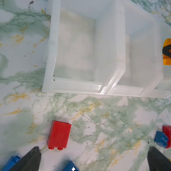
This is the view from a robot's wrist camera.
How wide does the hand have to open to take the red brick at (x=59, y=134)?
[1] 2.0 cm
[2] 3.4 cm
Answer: 2
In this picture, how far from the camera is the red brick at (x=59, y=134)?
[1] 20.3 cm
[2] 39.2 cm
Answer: 1
